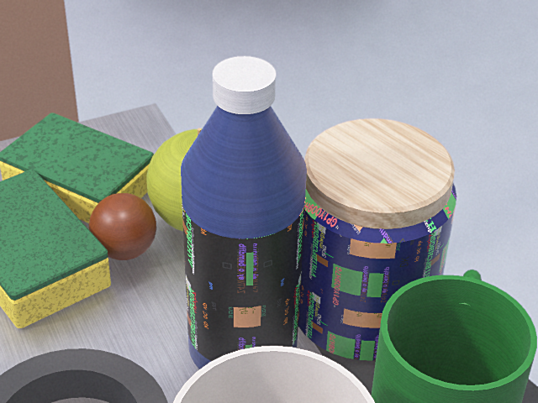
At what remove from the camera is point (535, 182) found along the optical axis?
6.461 ft

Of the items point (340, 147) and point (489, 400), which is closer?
point (489, 400)

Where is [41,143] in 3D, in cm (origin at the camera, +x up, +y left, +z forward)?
(3.9, 15.6, 72.0)

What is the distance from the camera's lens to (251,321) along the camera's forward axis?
0.566 metres

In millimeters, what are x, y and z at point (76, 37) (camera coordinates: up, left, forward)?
(363, 424, 2322)

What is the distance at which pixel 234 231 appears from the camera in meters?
0.523

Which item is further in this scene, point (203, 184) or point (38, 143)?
point (38, 143)

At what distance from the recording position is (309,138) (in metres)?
2.058

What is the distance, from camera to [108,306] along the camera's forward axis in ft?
2.116

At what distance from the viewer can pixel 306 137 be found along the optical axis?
206.2cm

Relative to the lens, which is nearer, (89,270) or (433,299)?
(433,299)

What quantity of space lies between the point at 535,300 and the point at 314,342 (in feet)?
3.925

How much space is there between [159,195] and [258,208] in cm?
16.3

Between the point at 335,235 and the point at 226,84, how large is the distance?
4.34 inches

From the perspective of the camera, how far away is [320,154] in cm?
57.1

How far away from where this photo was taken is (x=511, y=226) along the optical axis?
6.150 feet

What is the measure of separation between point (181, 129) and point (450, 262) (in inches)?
23.89

